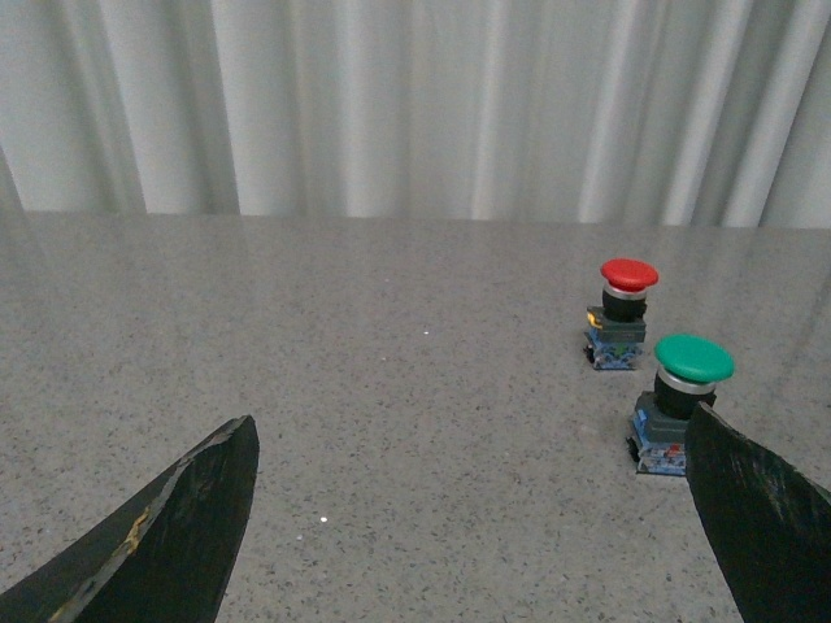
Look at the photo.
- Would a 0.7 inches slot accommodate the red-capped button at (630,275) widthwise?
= no
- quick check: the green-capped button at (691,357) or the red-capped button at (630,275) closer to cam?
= green-capped button
